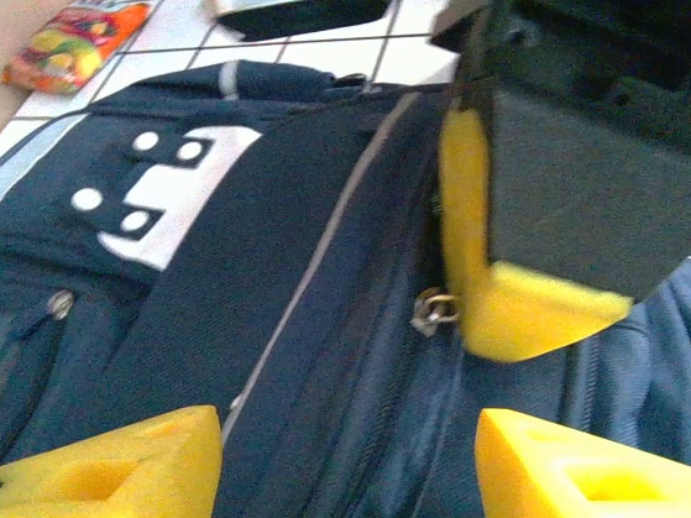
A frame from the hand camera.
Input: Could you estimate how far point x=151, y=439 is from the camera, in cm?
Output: Somewhere near 7.7 centimetres.
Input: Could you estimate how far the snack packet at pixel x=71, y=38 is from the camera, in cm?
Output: Somewhere near 51.0 centimetres.
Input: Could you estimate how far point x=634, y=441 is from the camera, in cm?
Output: Somewhere near 14.2 centimetres.
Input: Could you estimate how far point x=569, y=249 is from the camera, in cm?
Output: Somewhere near 10.2 centimetres.
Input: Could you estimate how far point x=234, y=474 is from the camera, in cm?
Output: Somewhere near 13.6 centimetres.
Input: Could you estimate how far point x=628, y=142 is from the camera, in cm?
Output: Somewhere near 9.5 centimetres.
